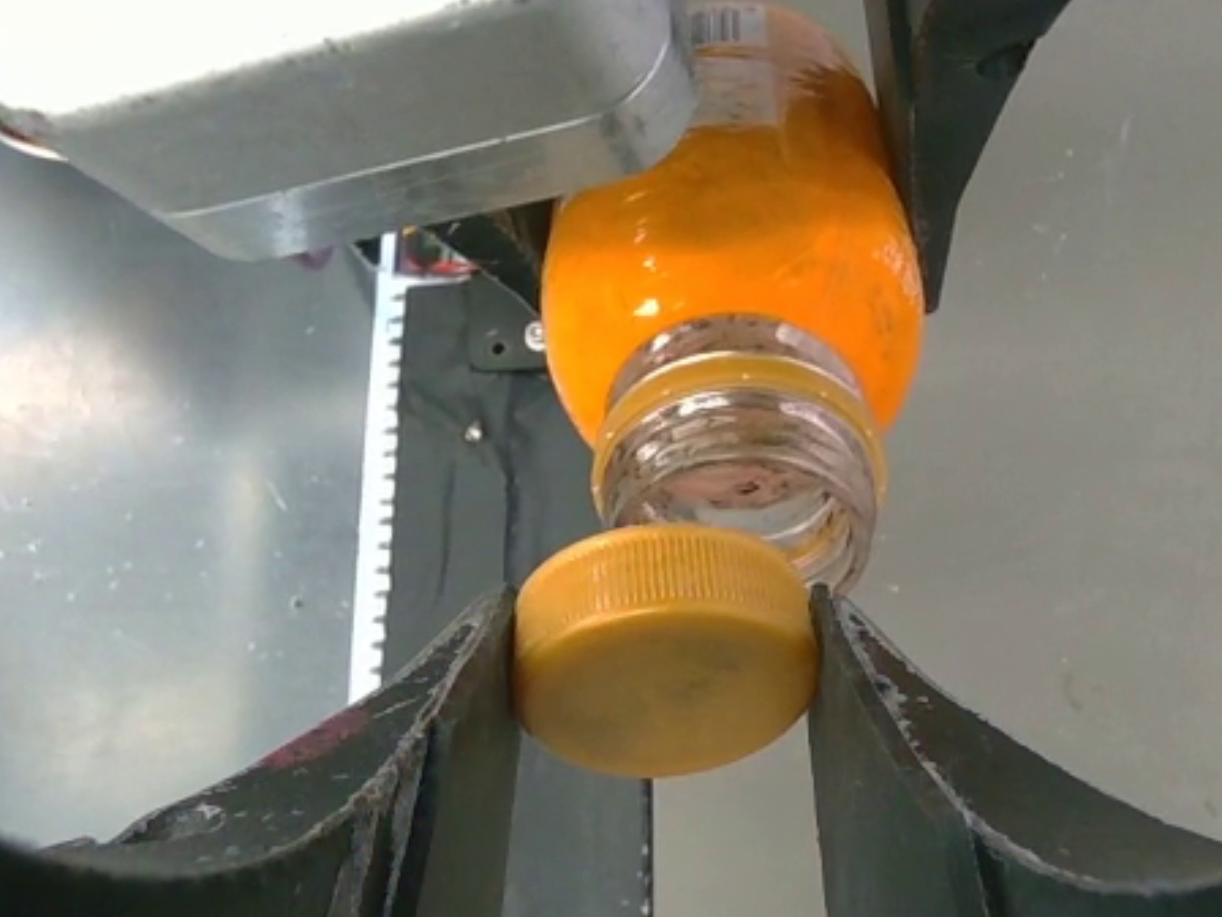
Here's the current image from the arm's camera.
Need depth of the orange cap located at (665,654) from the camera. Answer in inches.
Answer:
~4.9 inches.
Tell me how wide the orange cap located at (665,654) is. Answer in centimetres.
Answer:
~3.5 centimetres.
